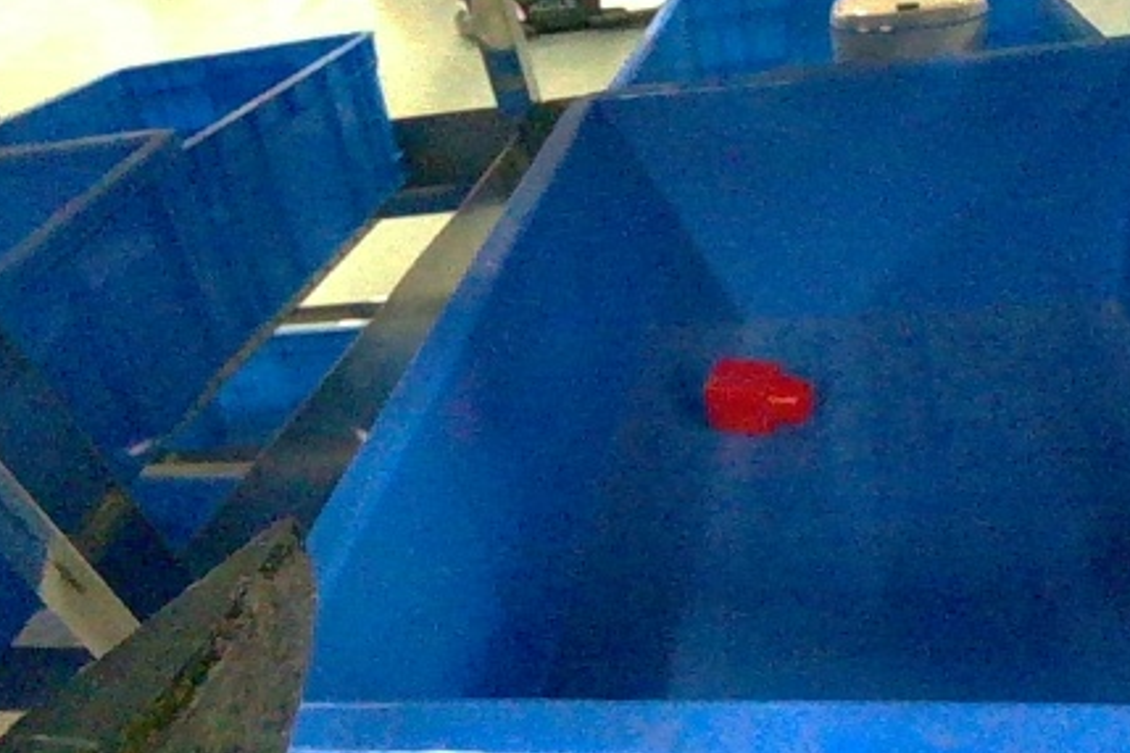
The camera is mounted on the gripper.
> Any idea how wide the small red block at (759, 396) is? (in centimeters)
approx. 4.6 cm
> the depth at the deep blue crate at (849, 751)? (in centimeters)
approx. 22.8 cm
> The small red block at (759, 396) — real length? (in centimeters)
approx. 6.8 cm
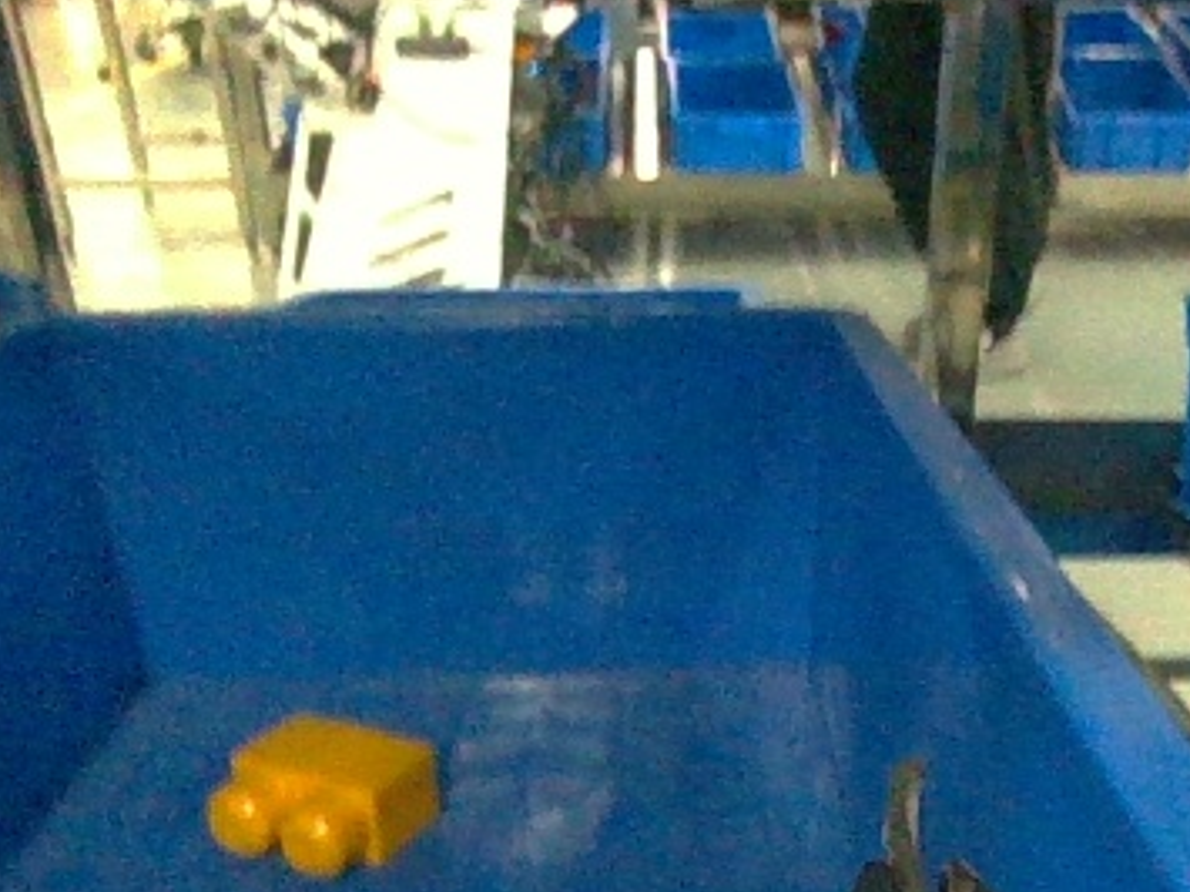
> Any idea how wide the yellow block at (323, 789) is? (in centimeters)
approx. 7.2 cm
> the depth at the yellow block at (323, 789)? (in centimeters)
approx. 48.6 cm
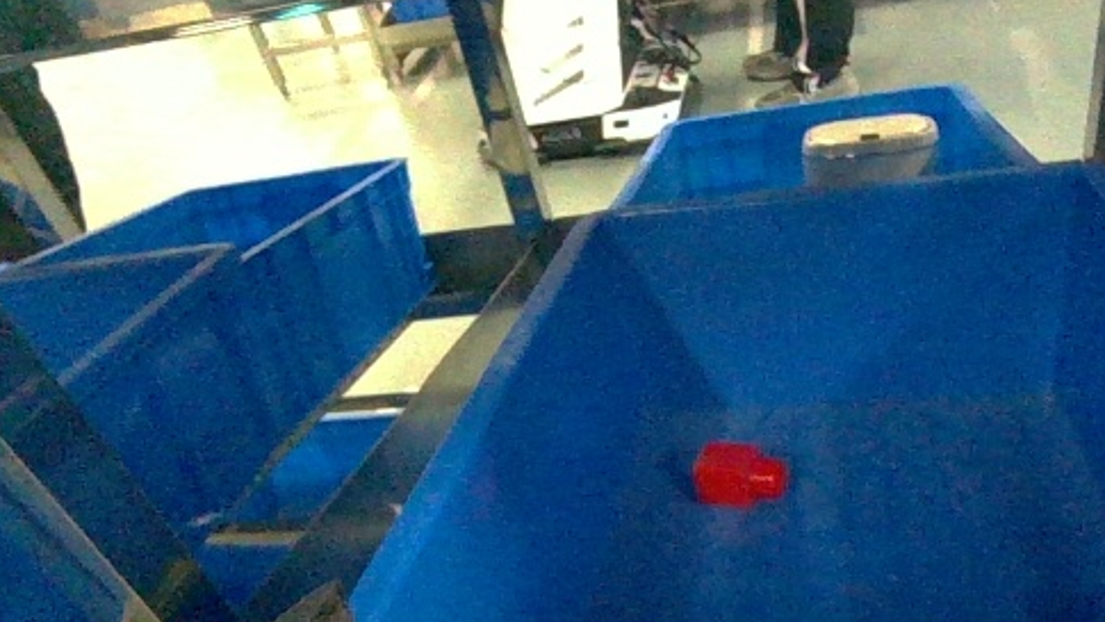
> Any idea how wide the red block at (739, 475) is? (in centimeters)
approx. 4.6 cm
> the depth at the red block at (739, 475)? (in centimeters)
approx. 61.9 cm
